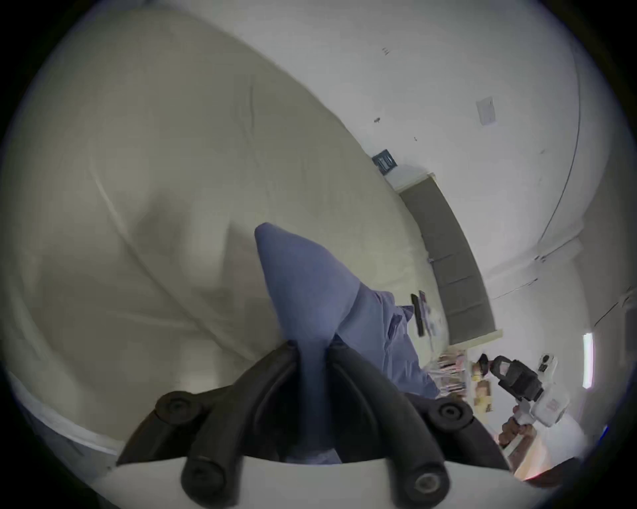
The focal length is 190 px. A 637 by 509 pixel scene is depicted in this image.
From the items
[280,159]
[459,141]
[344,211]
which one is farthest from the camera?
[459,141]

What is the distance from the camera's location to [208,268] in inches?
5.29

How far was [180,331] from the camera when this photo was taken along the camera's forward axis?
10.1cm

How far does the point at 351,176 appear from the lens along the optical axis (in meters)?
0.516

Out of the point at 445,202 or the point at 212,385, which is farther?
the point at 445,202

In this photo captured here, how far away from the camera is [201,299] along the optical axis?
0.121m

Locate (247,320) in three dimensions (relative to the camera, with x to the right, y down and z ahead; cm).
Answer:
(-6.0, 5.5, 14.5)

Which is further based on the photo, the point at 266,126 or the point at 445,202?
the point at 445,202

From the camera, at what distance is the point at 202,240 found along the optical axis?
0.137 metres

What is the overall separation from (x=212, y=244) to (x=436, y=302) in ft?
3.246

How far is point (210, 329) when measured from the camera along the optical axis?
0.389ft

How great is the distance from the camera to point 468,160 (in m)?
1.064

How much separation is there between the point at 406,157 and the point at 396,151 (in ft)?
0.334

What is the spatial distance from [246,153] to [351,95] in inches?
37.88

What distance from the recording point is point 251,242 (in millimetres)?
177

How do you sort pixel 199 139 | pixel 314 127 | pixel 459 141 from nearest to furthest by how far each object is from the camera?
pixel 199 139 → pixel 314 127 → pixel 459 141

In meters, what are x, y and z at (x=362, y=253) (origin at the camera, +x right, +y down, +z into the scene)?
(0.087, -0.003, 0.371)

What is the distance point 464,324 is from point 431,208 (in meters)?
0.768

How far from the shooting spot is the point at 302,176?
0.294 metres

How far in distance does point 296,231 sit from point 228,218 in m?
0.093

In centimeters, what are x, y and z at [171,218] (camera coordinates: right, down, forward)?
(-11.7, -2.9, 11.8)

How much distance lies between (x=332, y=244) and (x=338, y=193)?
0.153 m

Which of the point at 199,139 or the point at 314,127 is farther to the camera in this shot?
the point at 314,127
